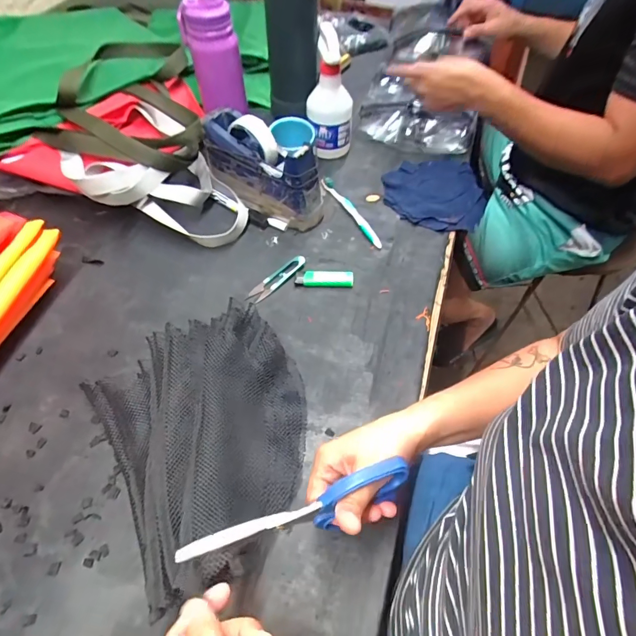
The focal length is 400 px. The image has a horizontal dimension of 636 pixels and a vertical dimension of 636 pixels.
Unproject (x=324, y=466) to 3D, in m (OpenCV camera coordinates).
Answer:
(0.005, 0.124, 0.334)

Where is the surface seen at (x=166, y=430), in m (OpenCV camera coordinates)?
(-0.150, 0.112, 0.397)

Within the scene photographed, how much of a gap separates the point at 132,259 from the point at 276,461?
0.372 metres

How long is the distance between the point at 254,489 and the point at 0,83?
0.792 meters

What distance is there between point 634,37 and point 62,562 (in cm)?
94.2

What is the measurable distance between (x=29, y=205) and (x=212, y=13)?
41.2 cm

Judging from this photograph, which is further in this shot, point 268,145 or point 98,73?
point 98,73

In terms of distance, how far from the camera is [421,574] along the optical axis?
13.87 inches

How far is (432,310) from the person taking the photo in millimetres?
530

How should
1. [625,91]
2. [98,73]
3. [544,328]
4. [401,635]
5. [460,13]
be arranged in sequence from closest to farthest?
[401,635], [625,91], [98,73], [460,13], [544,328]

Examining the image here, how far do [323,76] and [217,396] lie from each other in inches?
20.82

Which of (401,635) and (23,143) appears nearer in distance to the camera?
(401,635)

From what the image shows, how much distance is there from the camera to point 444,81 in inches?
24.36

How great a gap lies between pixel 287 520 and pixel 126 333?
0.337 m

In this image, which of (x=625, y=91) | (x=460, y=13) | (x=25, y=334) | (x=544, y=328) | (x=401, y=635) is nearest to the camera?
(x=401, y=635)

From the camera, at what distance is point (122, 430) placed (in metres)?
0.429

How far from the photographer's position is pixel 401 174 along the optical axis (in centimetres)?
69.5

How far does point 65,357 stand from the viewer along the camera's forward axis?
19.43 inches

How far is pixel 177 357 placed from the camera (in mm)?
442

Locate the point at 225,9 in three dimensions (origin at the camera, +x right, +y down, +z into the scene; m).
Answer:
(-0.138, -0.462, 0.598)

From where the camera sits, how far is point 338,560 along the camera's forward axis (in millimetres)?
371

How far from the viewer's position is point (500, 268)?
0.871 meters

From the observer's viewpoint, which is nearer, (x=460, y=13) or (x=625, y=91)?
(x=625, y=91)
